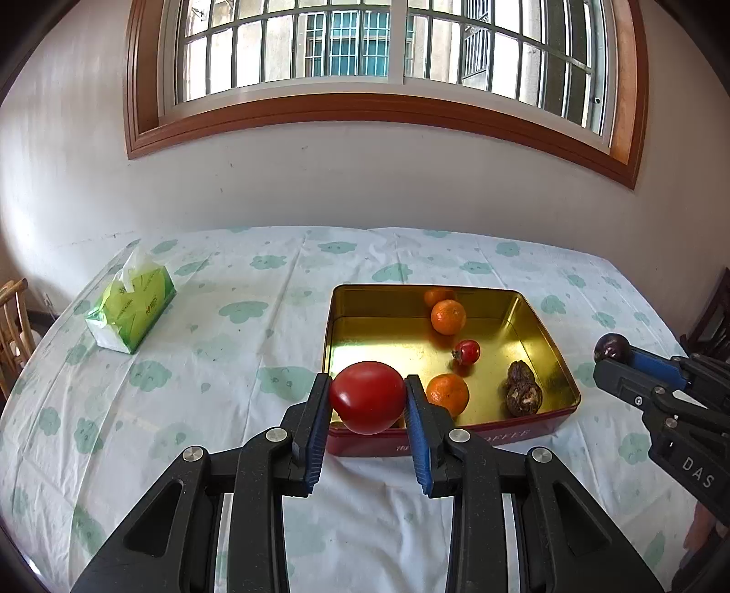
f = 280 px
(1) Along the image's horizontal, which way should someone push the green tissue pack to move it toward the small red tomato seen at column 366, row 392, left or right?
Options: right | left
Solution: right
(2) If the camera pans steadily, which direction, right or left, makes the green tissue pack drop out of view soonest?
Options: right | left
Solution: right
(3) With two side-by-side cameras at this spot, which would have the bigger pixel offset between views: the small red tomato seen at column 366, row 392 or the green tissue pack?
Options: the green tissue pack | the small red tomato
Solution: the small red tomato
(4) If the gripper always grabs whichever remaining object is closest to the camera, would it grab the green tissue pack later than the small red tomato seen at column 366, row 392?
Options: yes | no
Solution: yes
